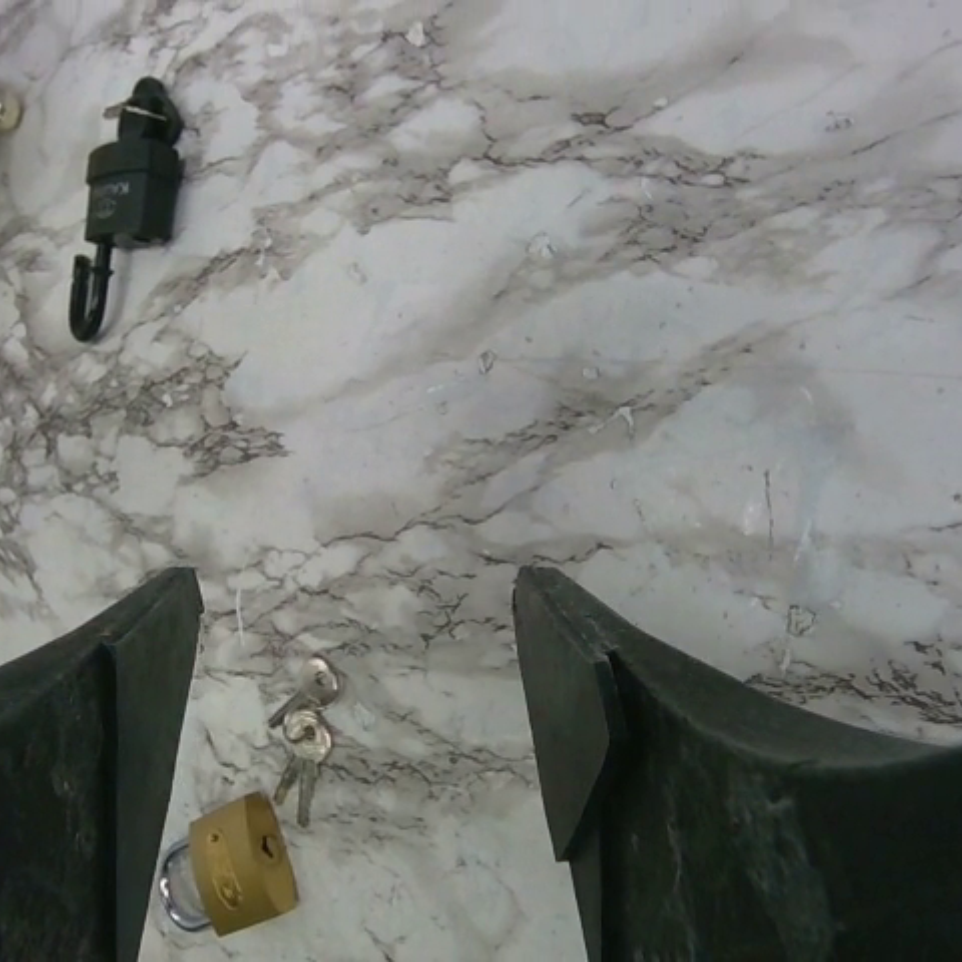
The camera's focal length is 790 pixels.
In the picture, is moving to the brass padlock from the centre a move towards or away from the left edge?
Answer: Towards.
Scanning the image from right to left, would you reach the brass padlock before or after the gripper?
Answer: After.
